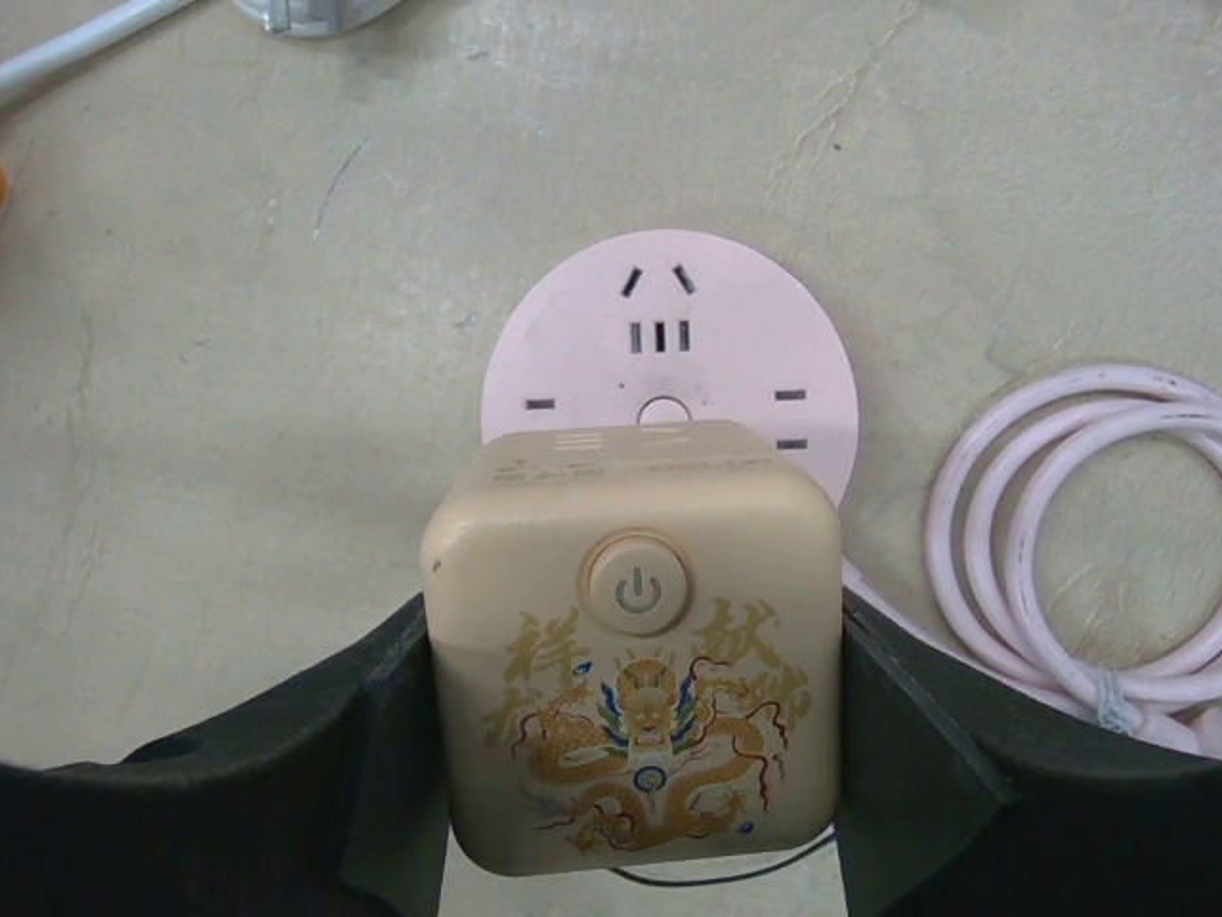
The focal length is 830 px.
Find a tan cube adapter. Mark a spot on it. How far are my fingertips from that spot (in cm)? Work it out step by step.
Where the fingertips would meet: pixel (644, 617), depth ≈ 14.8 cm
Tan cube adapter: pixel (631, 553), depth ≈ 10.6 cm
Ahead = object depth - fingertip depth = 10.6 - 14.8 = -4.2 cm
Right of the fingertips ≈ -0.1 cm
Down from the fingertips ≈ -1.6 cm
Total distance = √(ahead² + right² + down²) = √((-4.2)² + (-0.1)² + (-1.6)²) = 4.5 cm
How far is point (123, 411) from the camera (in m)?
0.273
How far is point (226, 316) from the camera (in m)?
0.263
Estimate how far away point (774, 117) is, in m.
0.233
